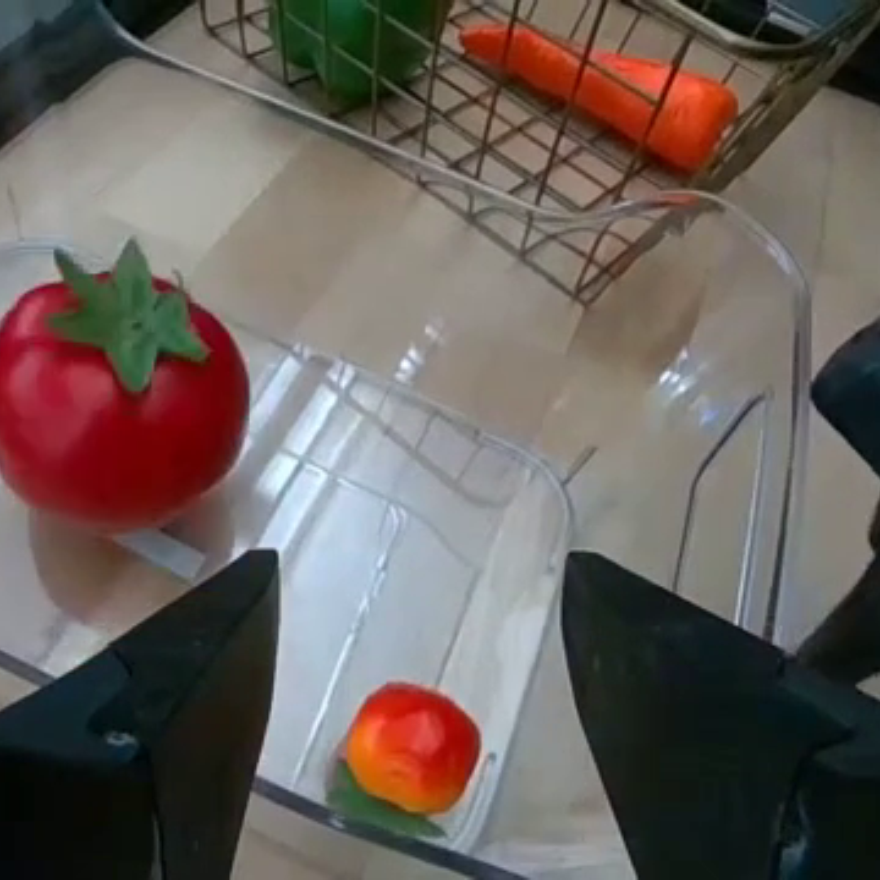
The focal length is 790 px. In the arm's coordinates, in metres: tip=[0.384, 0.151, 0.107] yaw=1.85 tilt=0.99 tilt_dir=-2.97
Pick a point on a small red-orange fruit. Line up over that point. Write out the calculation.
Small red-orange fruit: pixel (407, 749)
Going straight down, the gripper lands at: (326, 790)
Gap right in the picture ≈ 0.015 m
Gap up in the picture ≈ 0.003 m
Picture right, in the arm's axes = (cos(yaw), sin(yaw)) = (cos(1.85), sin(1.85)) = (-0.276, 0.961)
Picture up, in the arm's axes = (-sin(yaw), cos(yaw)) = (-0.961, -0.276)
Move = gap right × picture right + gap up × picture up = 0.015 × (-0.276, 0.961) + 0.003 × (-0.961, -0.276) = (-0.007, 0.014) m
Target = tip + move = (0.384, 0.151) + (-0.007, 0.014) = (0.377, 0.165) m
Length of the move = √((-0.007)² + 0.014²) = 0.016 m
Already lined up (within 0.02 m)? 0.016 < 0.02, so yes
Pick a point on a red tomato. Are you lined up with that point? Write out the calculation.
Red tomato: pixel (113, 389)
Going straight down, the gripper lands at: (326, 790)
Gap right in the picture ≈ -0.060 m
Gap up in the picture ≈ 0.070 m
Picture right, in the arm's axes = (cos(yaw), sin(yaw)) = (cos(1.85), sin(1.85)) = (-0.276, 0.961)
Picture up, in the arm's axes = (-sin(yaw), cos(yaw)) = (-0.961, -0.276)
Move = gap right × picture right + gap up × picture up = -0.060 × (-0.276, 0.961) + 0.070 × (-0.961, -0.276) = (-0.051, -0.077) m
Target = tip + move = (0.384, 0.151) + (-0.051, -0.077) = (0.333, 0.074) m
Length of the move = √((-0.051)² + (-0.077)²) = 0.092 m
Lined up (within 0.02 m)? 0.092 ≥ 0.02, so no
